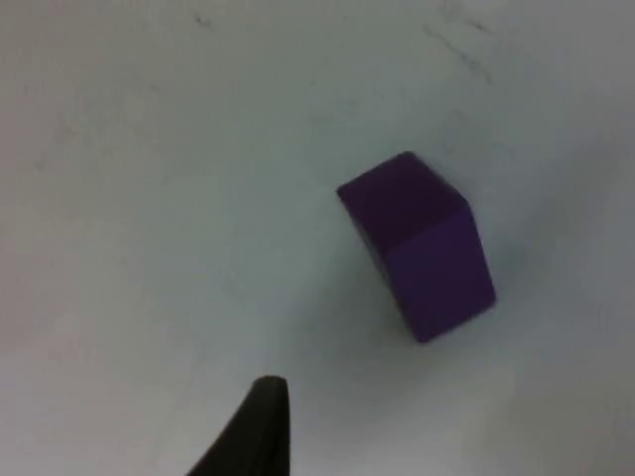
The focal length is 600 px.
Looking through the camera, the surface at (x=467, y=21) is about 8.4 inches away.
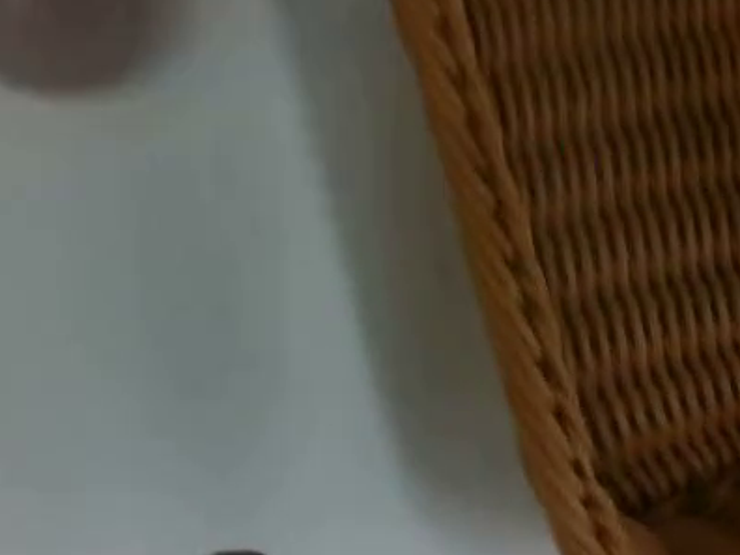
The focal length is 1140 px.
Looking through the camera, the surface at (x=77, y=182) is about 11.2 inches away.
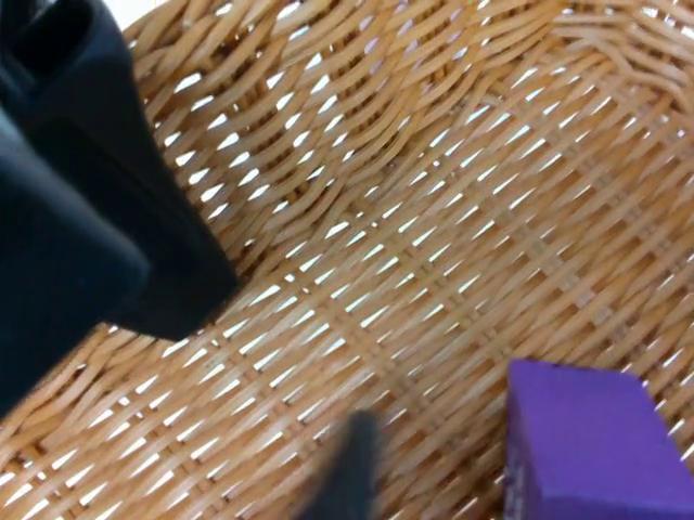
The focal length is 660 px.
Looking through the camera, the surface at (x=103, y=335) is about 7.6 inches away.
